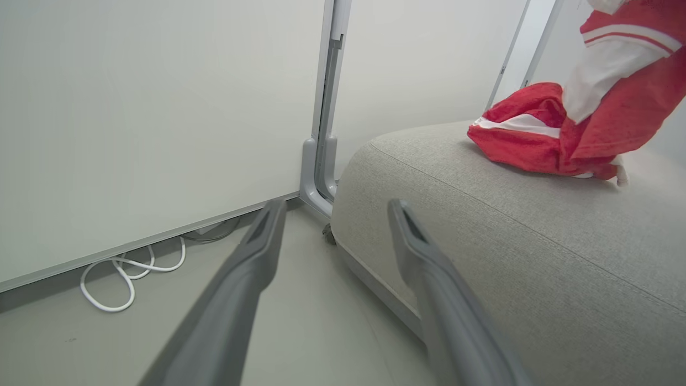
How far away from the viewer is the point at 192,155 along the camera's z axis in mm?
544

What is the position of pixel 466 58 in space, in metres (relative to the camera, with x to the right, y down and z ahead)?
(0.487, -0.529, 1.036)

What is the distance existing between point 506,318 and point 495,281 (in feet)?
0.153

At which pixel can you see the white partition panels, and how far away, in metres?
(158, 107), 0.465 metres

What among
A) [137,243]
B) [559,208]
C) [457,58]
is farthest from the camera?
[457,58]

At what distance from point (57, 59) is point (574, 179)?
753 mm

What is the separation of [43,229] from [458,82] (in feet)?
4.198

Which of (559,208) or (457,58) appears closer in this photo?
(559,208)

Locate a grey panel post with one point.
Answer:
[323, 134]

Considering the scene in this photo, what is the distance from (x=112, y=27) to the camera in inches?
14.74

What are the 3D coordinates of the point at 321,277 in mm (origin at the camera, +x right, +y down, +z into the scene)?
(-50, 196, 635)

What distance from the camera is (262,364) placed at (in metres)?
0.461

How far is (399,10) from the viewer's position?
70.8 cm

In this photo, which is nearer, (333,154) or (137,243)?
(137,243)

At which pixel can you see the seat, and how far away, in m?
(546, 261), 0.295 m

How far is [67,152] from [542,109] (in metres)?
0.713

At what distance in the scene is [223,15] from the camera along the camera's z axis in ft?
1.516

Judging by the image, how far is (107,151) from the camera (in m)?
0.444

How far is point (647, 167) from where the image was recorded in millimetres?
510

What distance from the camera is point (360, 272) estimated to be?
0.564 meters
